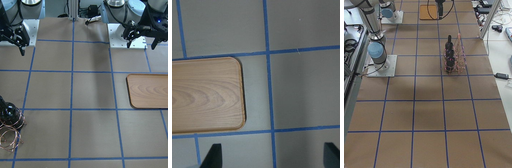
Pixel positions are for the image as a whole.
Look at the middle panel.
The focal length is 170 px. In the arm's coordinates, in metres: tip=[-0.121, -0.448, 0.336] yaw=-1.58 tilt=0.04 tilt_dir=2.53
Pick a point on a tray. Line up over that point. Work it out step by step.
Tray: at (192, 95)
Where the gripper would land: (265, 90)
Gap right in the picture ≈ -0.218 m
Gap up in the picture ≈ -0.013 m
Picture right, in the arm's axes = (cos(yaw), sin(yaw)) = (cos(-1.58), sin(-1.58)) = (-0.009, -1.000)
Picture up, in the arm's axes = (-sin(yaw), cos(yaw)) = (1.000, -0.009)
Move = gap right × picture right + gap up × picture up = -0.218 × (-0.009, -1.000) + (-0.013) × (1.000, -0.009) = (-0.011, 0.218) m
New position = tip + move = (-0.121, -0.448) + (-0.011, 0.218) = (-0.132, -0.230) m
Length of the move = √((-0.011)² + 0.218²) = 0.218 m
Lined up to begin with (within 0.02 m)? 0.218 ≥ 0.02, so no
